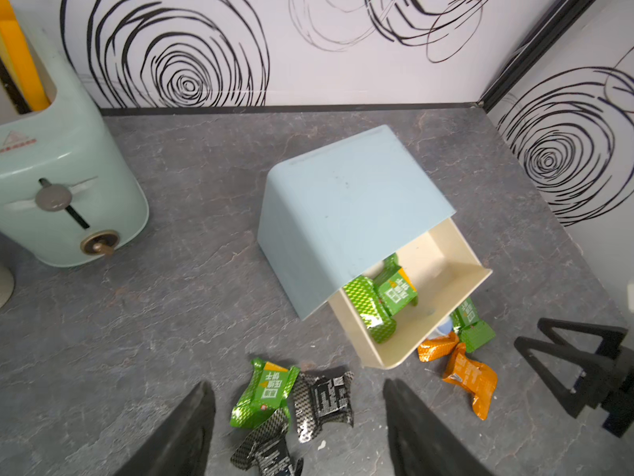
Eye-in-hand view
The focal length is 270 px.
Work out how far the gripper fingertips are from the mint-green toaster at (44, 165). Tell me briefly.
Straight-line range from the fingertips to the mint-green toaster at (44, 165): 26.8 centimeters.
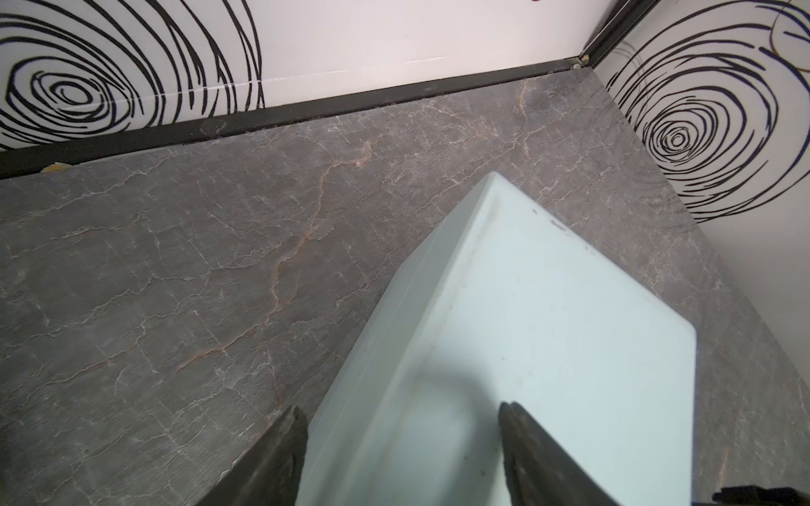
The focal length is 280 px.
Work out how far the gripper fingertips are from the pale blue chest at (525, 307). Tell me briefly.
Straight-line range from the fingertips to the pale blue chest at (525, 307): 6.1 centimeters.
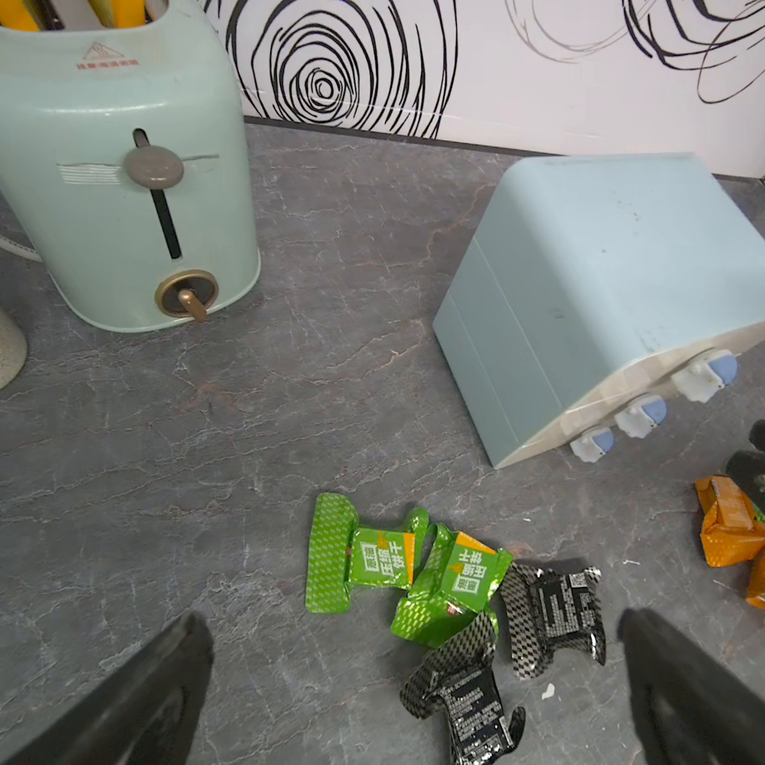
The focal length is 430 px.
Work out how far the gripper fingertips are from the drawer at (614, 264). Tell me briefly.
Straight-line range from the fingertips to the drawer at (614, 264): 20.3 centimeters.
